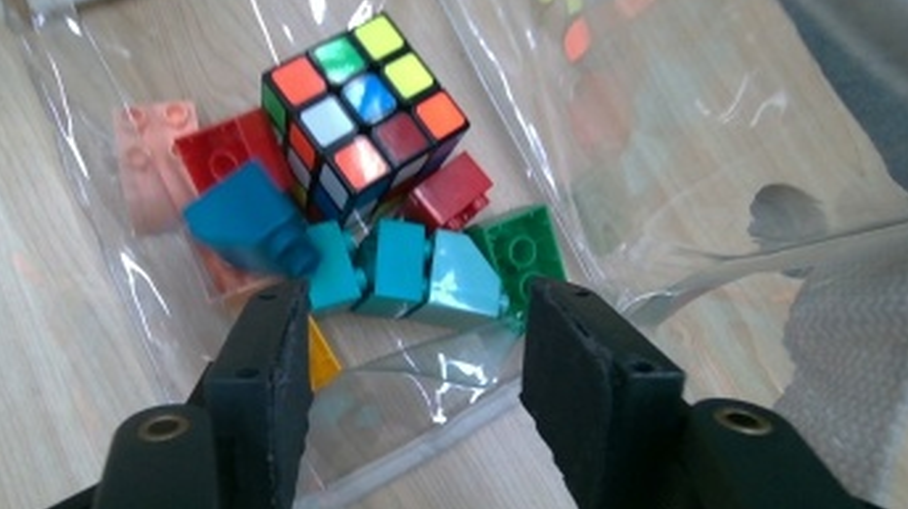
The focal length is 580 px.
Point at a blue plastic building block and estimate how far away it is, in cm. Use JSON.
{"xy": [246, 222], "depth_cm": 19.4}
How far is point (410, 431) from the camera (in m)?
0.237
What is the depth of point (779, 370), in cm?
28.3
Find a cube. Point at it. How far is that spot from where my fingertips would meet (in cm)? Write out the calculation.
Where the fingertips would meet: pixel (416, 316), depth ≈ 11.2 cm
Cube: pixel (370, 122), depth ≈ 20.2 cm
Forward = object depth - fingertip depth = 20.2 - 11.2 = 9.0 cm
Right of the fingertips ≈ -0.9 cm
Down from the fingertips ≈ -6.3 cm
Straight-line distance = √(forward² + right² + down²) = √(9.0² + (-0.9)² + (-6.3)²) = 11.0 cm
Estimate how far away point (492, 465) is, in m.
0.242
